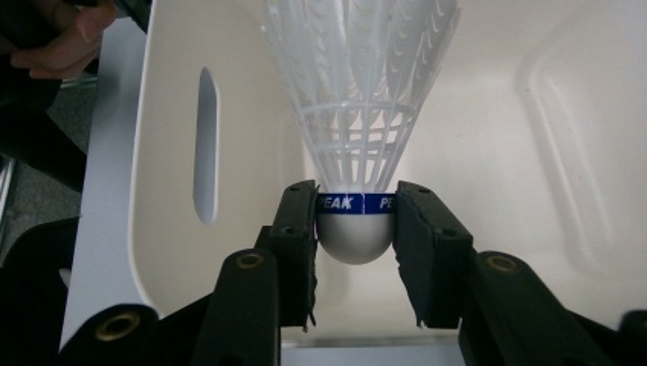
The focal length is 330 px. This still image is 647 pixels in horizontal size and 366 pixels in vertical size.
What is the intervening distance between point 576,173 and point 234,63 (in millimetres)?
241

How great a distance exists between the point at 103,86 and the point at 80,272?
0.170 metres

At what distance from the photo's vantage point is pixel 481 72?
260mm

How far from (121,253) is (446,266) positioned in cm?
26.7

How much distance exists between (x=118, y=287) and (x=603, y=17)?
15.09 inches

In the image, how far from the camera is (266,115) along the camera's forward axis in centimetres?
24.4

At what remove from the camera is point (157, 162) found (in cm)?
12.3

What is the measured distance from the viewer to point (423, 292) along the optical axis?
77 mm

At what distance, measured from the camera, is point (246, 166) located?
8.11 inches

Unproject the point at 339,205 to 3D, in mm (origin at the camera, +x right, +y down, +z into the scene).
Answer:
(4, 6, 85)

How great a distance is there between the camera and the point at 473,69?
10.17 inches

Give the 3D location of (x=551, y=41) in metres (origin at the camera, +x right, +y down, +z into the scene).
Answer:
(0.164, -0.101, 0.236)

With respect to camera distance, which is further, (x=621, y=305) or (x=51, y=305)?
(x=51, y=305)

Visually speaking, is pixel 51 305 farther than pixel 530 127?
Yes

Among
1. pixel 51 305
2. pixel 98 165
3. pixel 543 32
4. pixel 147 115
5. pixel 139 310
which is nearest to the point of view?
pixel 139 310

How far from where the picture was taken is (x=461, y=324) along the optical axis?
0.244 feet

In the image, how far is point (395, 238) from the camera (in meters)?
0.097
